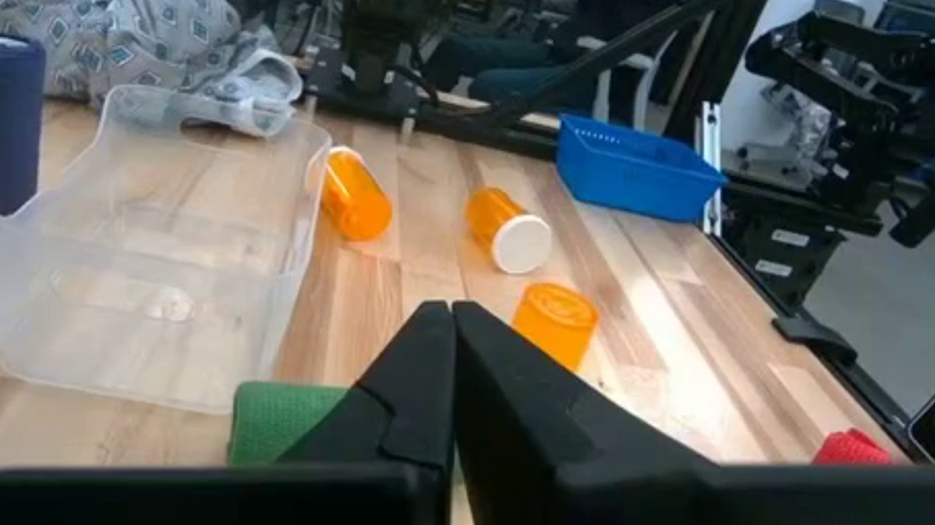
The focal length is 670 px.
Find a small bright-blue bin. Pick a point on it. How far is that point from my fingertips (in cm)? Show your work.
Where the fingertips would meet: at (458, 332), depth: about 11.0 cm
Small bright-blue bin: at (632, 170), depth: about 68.4 cm
Forward = object depth - fingertip depth = 68.4 - 11.0 = 57.4 cm
Right of the fingertips: about 23.2 cm
Down from the fingertips: about -6.5 cm
Distance = sqrt(forward^2 + right^2 + down^2) = sqrt(57.4^2 + 23.2^2 + (-6.5)^2) = 62.3 cm
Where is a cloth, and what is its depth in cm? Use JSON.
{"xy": [137, 25], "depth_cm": 55.8}
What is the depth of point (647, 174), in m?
0.69
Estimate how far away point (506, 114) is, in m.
0.79
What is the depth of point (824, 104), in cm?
83.0
